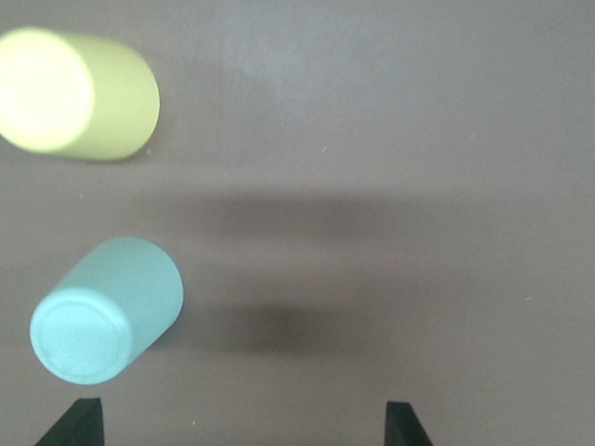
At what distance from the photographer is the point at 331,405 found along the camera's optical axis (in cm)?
34.4

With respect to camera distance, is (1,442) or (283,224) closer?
(283,224)

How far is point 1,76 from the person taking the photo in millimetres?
222

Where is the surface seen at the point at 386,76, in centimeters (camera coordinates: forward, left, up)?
(30.0, -5.4, 9.0)

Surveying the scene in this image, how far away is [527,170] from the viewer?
1.022 feet

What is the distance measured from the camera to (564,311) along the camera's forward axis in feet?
1.083

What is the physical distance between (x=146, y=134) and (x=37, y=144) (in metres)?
0.079

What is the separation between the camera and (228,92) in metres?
0.303

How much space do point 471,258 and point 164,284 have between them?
0.665ft

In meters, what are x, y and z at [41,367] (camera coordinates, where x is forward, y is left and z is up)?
(0.339, 0.187, -0.106)

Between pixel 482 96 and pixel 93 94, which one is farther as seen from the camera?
pixel 482 96

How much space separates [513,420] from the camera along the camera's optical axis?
0.346 m

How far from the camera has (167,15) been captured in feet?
0.964

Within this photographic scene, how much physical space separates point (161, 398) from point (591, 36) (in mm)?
370

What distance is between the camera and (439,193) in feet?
1.031

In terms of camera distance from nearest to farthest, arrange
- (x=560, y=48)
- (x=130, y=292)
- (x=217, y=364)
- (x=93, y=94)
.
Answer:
(x=93, y=94) → (x=130, y=292) → (x=560, y=48) → (x=217, y=364)

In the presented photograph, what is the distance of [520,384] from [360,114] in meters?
0.221

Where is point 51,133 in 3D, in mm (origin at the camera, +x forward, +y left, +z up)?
(228, 119, 43)

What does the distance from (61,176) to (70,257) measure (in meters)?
0.055

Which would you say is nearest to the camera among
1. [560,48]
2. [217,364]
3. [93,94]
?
[93,94]

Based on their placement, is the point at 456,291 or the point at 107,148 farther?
the point at 456,291

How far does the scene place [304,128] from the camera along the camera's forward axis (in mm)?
307

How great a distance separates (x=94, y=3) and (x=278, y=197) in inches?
6.47
